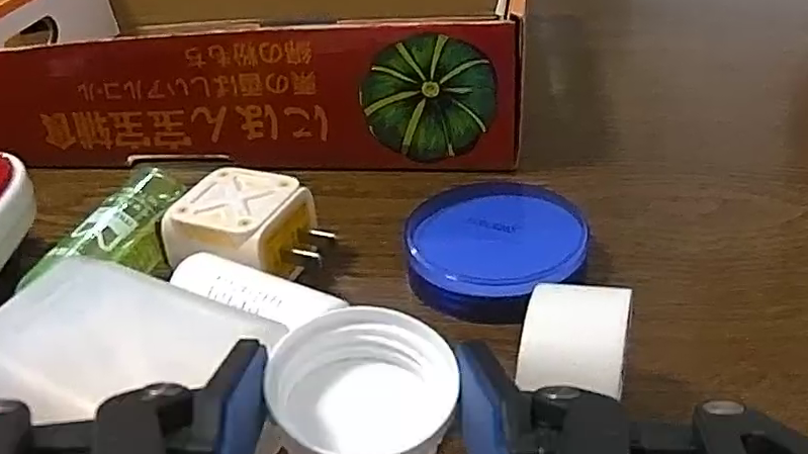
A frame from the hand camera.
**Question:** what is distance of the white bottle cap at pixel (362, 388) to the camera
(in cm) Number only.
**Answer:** 13.5

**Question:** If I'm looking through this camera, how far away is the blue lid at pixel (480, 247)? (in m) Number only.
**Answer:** 0.262

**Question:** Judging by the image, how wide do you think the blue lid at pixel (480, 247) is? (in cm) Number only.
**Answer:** 6.3

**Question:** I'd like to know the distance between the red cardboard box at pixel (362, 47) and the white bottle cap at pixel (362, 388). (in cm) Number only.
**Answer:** 20.1

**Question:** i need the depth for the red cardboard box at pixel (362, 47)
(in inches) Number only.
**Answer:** 12.3

